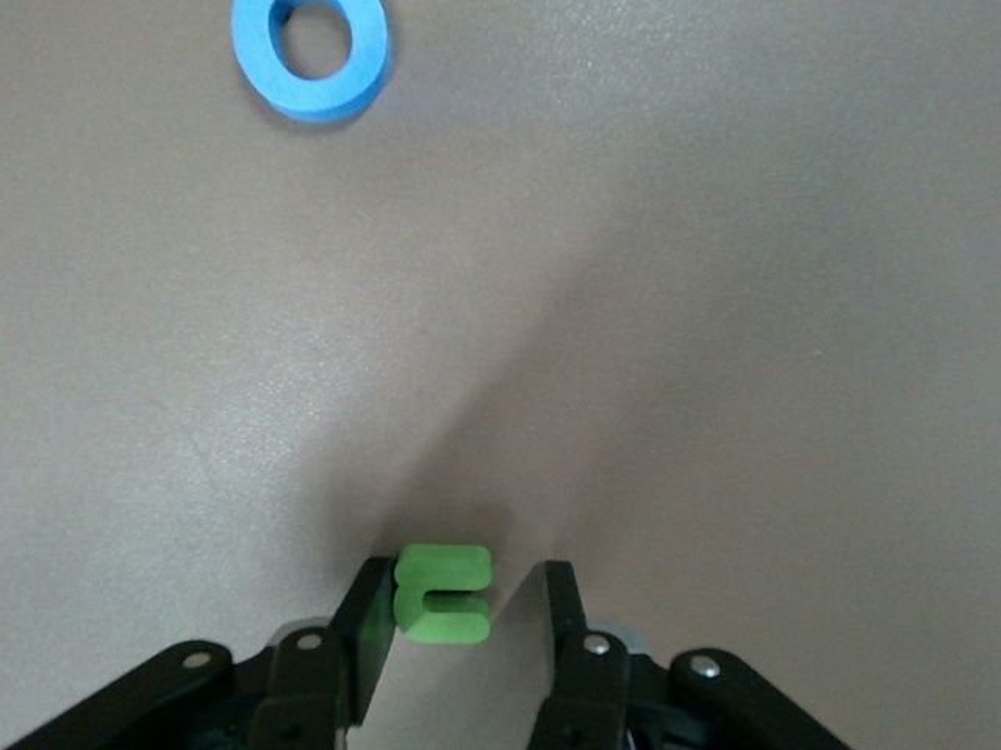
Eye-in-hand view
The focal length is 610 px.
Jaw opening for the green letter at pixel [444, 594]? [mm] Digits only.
23
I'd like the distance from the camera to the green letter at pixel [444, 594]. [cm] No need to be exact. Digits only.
16
